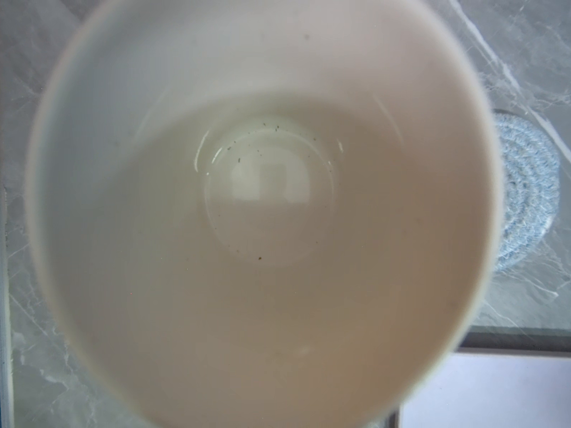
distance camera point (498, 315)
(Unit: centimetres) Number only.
19.0
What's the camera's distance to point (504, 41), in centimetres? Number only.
17.4
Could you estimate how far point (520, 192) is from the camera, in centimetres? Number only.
17.6
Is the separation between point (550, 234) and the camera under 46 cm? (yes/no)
Yes
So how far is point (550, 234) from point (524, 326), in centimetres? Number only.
6.8
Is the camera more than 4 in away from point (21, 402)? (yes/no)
Yes
